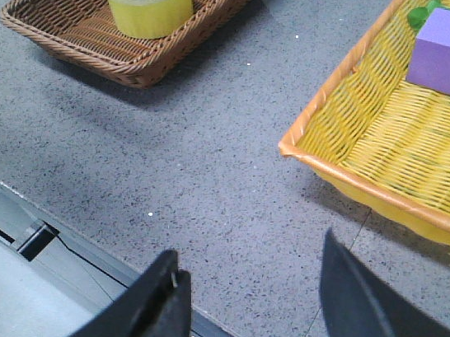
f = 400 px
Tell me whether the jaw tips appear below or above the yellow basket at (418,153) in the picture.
below

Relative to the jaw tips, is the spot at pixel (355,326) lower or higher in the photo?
lower

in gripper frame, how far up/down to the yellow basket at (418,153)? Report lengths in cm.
down: 5.9 cm

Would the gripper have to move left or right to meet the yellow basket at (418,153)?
right

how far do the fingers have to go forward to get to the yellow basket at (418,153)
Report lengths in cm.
28.1 cm

